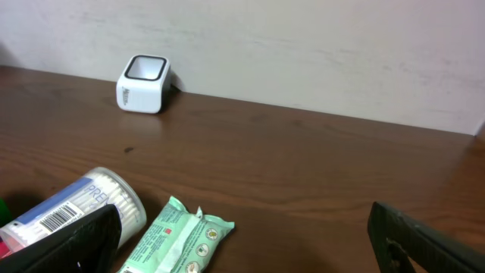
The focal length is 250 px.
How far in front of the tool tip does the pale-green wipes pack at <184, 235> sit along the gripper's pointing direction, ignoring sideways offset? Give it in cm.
10.7
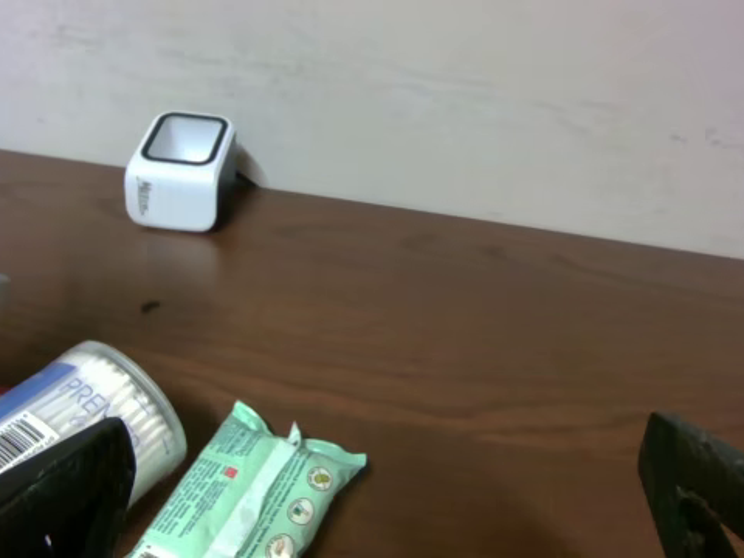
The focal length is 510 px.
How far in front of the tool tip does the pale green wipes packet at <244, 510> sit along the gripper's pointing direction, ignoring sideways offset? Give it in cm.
8.9
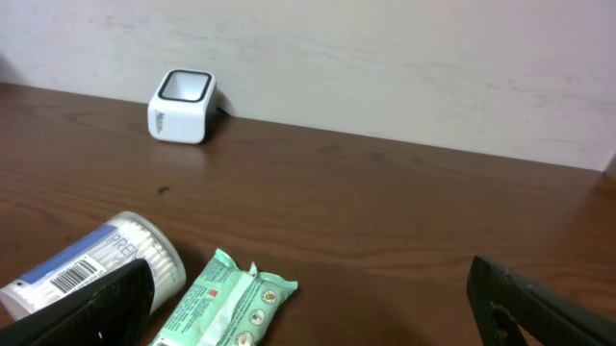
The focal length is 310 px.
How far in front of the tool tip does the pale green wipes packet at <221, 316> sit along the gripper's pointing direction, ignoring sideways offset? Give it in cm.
8.9
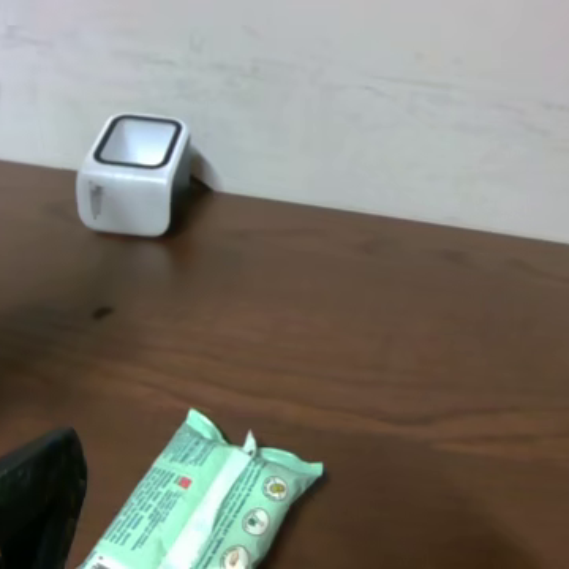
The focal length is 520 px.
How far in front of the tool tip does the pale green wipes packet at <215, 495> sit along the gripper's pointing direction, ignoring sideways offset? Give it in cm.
10.1
